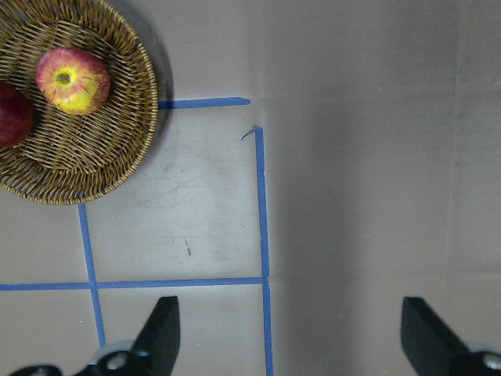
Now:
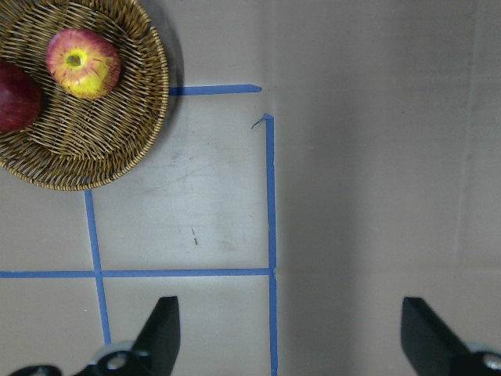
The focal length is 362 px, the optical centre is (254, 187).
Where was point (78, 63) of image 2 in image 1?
[68, 81]
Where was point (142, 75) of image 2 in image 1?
[132, 90]
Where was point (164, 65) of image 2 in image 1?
[153, 81]
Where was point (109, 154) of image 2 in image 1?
[101, 168]
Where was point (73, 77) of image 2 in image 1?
[62, 95]
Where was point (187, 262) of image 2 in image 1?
[181, 272]
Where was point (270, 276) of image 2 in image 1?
[263, 285]
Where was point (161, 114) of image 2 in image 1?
[151, 129]
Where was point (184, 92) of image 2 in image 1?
[173, 105]
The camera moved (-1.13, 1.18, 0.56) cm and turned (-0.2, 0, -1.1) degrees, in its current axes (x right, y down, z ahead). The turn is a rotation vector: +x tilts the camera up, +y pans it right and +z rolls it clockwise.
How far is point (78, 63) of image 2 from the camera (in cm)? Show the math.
In image 1: (68, 81)
Lens distortion: small
Corrected for the turn = (68, 81) rotated by (0.2, 0, 1.1) degrees = (70, 76)
Parallax in y = 76 − 63 = 13 px
Pixels from centre = 76 − 187 = -111 px
Depth = (focal length × move down − pixels from centre × move ahead) / parallax = (362 × 1.18 − (-111) × 0.56) / 13 = (427.16 − (-62.16)) / 13 = 489.32 / 13 = 37.6 cm
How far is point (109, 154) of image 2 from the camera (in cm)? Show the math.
In image 1: (101, 168)
Lens distortion: small
Corrected for the turn = (101, 168) rotated by (0.2, 0, 1.1) degrees = (101, 164)
Parallax in y = 164 − 154 = 10 px
Pixels from centre = 164 − 187 = -23 px
Depth = (focal length × move down − pixels from centre × move ahead) / parallax = (362 × 1.18 − (-23) × 0.56) / 10 = (427.16 − (-12.88)) / 10 = 440.04 / 10 = 44.0 cm
